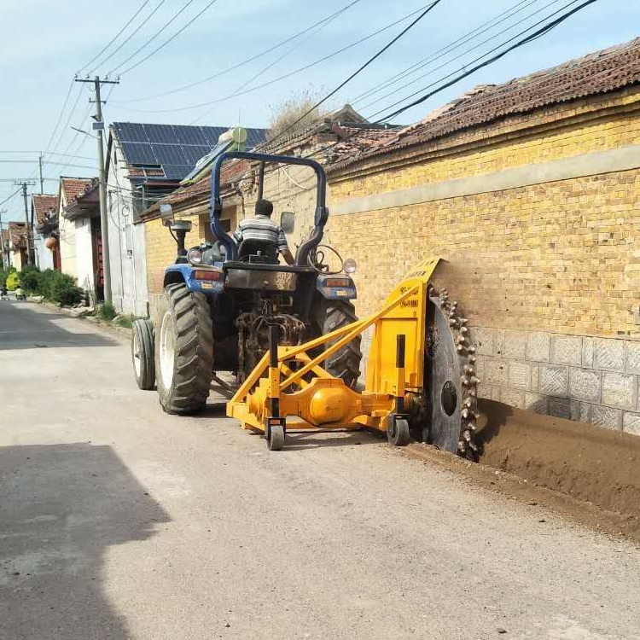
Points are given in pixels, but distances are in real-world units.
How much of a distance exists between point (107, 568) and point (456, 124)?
21.4ft

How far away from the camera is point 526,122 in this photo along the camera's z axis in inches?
300

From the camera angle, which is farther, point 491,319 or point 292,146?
point 292,146

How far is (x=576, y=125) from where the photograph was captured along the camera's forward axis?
708 centimetres

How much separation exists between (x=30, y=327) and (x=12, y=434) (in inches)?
600

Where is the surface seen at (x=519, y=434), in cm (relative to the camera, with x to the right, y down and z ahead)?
(171, 98, 639)

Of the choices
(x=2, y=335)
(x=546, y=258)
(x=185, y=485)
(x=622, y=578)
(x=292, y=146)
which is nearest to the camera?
(x=622, y=578)

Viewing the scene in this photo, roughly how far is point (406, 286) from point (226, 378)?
15.9 ft

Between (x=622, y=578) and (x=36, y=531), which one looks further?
(x=36, y=531)

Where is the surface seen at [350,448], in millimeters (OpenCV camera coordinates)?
(268, 1138, 6609)

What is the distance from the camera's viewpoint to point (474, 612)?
11.4 ft

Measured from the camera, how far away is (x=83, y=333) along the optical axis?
65.2ft

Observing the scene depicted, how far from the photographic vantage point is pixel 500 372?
7926mm

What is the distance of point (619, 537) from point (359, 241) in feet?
24.0

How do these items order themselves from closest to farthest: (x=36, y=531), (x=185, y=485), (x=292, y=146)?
(x=36, y=531)
(x=185, y=485)
(x=292, y=146)

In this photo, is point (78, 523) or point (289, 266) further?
point (289, 266)

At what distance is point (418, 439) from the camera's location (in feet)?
22.1

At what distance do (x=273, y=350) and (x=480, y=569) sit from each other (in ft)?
9.63

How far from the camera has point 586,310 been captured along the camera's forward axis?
6.92 metres

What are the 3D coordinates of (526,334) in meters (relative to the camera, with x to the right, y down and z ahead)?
(2.10, 0.15, 7.61)

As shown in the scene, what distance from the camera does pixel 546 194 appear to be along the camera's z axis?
24.4 ft

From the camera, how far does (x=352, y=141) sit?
498 inches

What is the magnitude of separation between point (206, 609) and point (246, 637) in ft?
1.08
